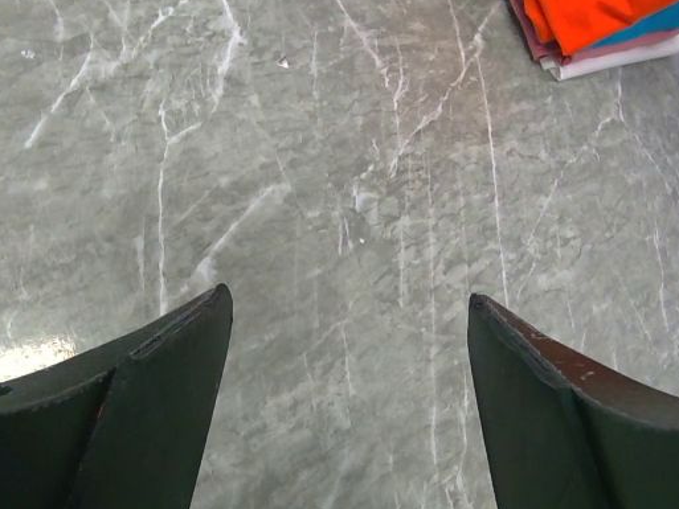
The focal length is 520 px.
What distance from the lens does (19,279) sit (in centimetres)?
30.3

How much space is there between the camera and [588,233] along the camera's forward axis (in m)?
0.515

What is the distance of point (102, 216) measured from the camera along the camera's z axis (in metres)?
0.331

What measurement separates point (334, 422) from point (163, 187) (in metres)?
0.196

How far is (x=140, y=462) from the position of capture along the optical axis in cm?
9.7

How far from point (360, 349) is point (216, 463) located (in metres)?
0.121

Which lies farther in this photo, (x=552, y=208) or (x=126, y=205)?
(x=552, y=208)

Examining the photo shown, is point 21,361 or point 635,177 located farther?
point 635,177

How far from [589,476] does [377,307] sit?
0.325m

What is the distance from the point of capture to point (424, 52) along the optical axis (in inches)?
19.40

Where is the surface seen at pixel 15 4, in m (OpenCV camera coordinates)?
(-0.214, -0.166, 0.347)

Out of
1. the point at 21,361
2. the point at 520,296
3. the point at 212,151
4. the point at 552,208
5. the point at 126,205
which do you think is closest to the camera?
the point at 21,361

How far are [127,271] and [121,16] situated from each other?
190 mm

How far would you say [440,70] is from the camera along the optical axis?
0.494 meters

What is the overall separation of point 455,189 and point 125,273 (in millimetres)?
279

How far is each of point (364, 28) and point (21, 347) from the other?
0.371 m

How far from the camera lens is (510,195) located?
0.485 metres

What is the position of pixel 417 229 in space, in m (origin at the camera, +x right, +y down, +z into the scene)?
(0.065, -0.021, 0.427)

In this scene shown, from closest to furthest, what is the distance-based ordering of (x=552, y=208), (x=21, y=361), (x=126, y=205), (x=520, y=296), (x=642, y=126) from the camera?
(x=21, y=361) → (x=126, y=205) → (x=520, y=296) → (x=552, y=208) → (x=642, y=126)

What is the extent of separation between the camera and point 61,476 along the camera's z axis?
73mm

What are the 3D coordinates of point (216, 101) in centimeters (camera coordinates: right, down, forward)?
(-9.1, -11.4, 38.7)

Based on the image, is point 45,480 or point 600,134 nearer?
point 45,480

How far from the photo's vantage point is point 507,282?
451 millimetres
